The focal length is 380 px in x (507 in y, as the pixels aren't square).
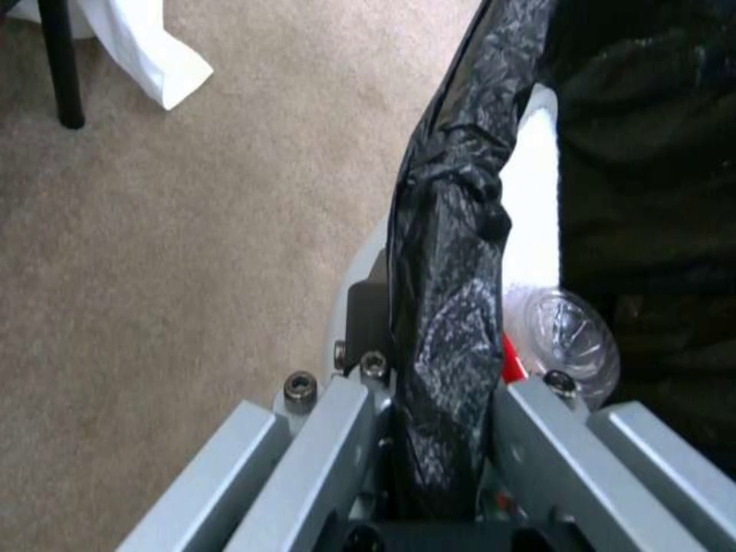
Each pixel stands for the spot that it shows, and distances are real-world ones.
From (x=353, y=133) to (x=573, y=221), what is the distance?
54.8 cm

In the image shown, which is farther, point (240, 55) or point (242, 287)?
point (240, 55)

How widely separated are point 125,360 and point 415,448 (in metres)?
0.44

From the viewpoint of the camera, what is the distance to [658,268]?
201 millimetres

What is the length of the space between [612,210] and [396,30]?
0.81m

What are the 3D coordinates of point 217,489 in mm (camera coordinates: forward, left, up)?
(65, 26, -28)

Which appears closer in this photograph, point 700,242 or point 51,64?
point 700,242

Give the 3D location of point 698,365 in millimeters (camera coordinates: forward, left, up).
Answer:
(196, -173, -36)

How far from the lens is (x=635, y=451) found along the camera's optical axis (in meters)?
0.07

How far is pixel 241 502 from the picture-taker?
0.227 feet

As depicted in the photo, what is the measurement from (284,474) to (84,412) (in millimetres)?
431

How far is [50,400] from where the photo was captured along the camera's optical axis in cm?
37.6

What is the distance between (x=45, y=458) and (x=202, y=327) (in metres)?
0.17

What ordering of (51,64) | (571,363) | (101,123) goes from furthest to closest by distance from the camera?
(101,123) > (51,64) > (571,363)

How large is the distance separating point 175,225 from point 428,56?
70.0cm

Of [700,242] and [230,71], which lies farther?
[230,71]

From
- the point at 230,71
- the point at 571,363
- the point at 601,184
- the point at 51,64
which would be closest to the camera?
the point at 571,363

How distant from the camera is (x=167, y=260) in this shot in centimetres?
47.2

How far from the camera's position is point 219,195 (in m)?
0.53

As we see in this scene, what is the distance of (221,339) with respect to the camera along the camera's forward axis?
1.561ft

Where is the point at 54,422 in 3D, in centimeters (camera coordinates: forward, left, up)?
(37.2, 31.4, -11.1)

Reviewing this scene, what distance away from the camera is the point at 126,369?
1.360 ft

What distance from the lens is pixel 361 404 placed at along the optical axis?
3.25 inches
